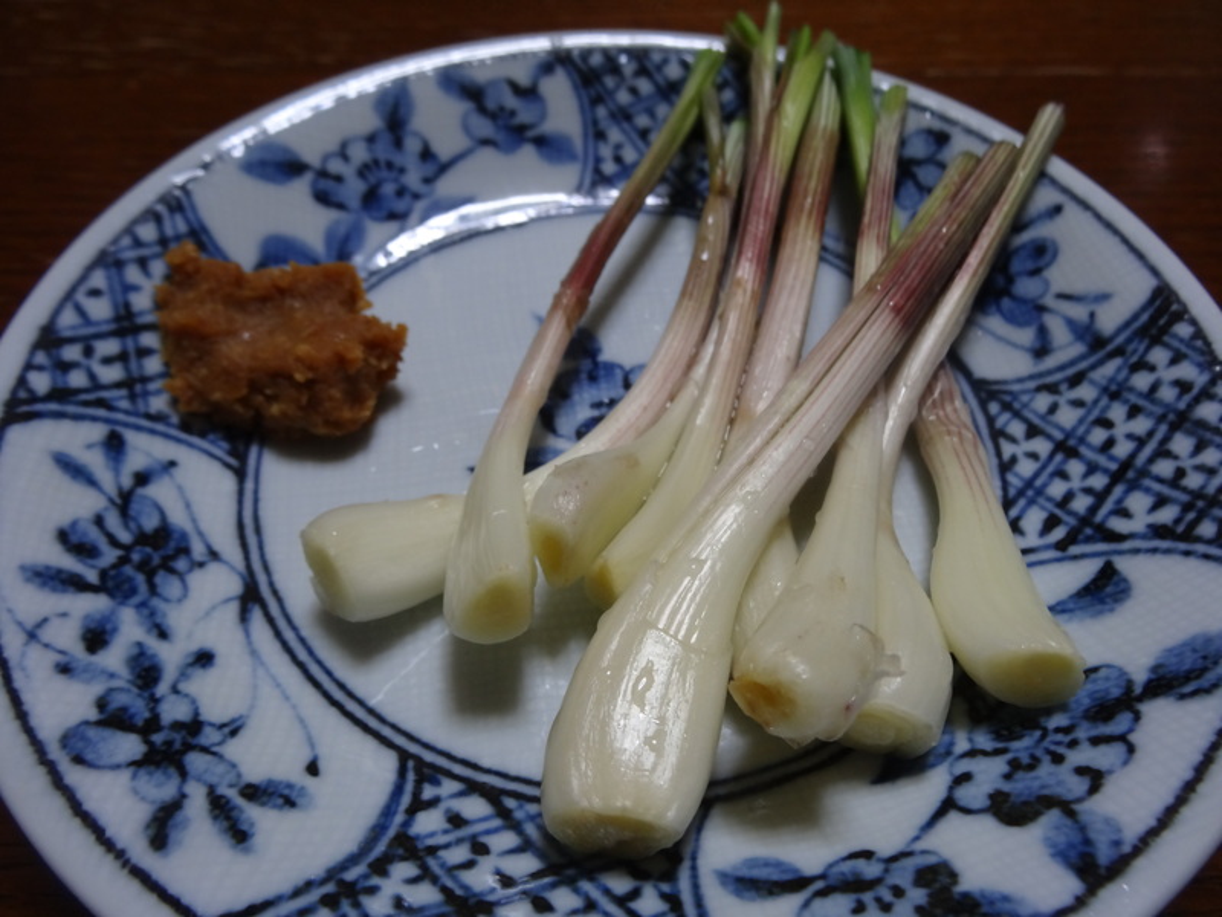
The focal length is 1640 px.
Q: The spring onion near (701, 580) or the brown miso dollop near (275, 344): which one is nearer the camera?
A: the spring onion
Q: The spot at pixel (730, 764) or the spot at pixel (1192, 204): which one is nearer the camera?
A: the spot at pixel (730, 764)
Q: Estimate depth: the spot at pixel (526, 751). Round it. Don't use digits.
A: twenty-four centimetres
